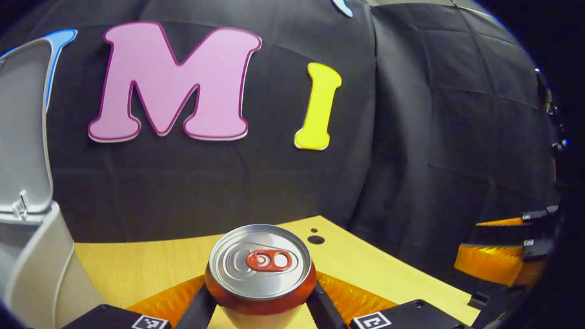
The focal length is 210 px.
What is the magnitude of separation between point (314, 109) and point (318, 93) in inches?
2.19

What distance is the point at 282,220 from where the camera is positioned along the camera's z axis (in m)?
0.682

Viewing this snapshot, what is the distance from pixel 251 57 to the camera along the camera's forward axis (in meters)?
0.416

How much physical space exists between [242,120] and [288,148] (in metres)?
0.166

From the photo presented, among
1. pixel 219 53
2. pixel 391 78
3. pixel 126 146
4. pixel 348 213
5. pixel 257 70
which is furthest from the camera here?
pixel 348 213

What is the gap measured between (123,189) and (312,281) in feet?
1.508

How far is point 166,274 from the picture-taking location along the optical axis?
338mm

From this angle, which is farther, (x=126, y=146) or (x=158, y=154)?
(x=158, y=154)

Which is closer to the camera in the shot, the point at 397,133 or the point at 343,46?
the point at 343,46

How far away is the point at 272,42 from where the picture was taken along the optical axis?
0.431 m

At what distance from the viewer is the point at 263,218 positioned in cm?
62.8

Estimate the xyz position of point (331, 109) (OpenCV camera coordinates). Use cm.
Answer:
(12.7, -19.7, 62.4)

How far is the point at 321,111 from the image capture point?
23.76 inches

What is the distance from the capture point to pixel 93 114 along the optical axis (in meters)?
0.255

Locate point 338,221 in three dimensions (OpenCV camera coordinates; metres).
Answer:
(0.219, 0.291, 0.900)

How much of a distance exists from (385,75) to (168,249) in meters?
1.034

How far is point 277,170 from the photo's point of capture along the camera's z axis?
58.4 centimetres

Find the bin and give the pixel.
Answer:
[11,257]

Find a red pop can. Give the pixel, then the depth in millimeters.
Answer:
(260, 280), 90 millimeters
